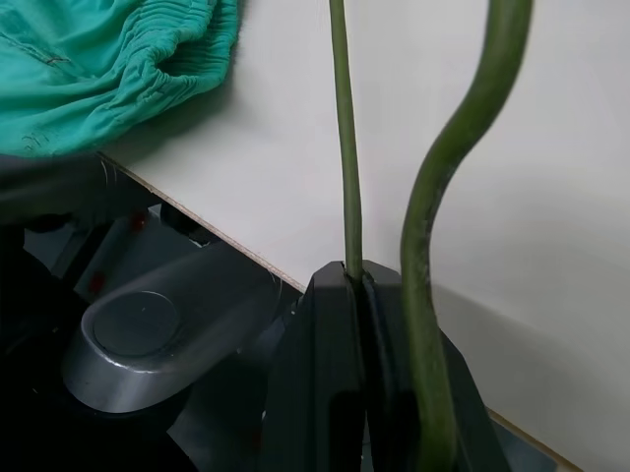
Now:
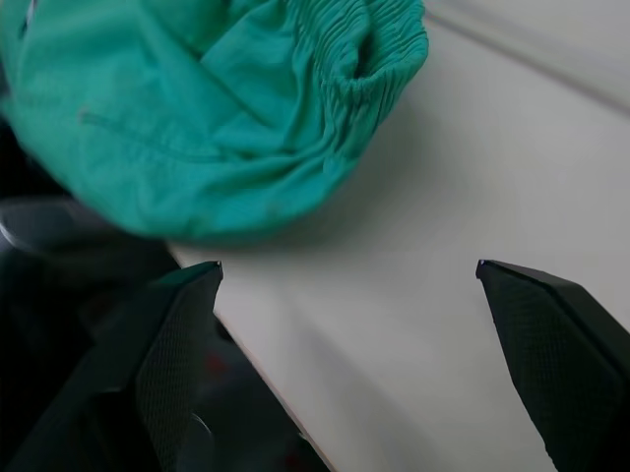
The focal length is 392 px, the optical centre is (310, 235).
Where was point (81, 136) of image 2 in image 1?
out of view
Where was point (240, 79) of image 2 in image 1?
out of view
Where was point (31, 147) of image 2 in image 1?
out of view
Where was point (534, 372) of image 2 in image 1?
on the gripper
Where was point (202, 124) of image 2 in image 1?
out of view
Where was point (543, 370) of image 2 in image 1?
on the gripper
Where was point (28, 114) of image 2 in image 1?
out of view
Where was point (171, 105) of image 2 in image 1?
out of view
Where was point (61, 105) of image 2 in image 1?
out of view
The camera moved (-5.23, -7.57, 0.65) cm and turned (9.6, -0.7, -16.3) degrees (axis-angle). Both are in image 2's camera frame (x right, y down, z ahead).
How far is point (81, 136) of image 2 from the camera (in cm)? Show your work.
Same point in image 1: out of view, so can't triangulate
Depth ≈ 16.8 cm
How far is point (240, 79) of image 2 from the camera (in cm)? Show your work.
Same point in image 1: out of view, so can't triangulate
Depth ≈ 15.9 cm
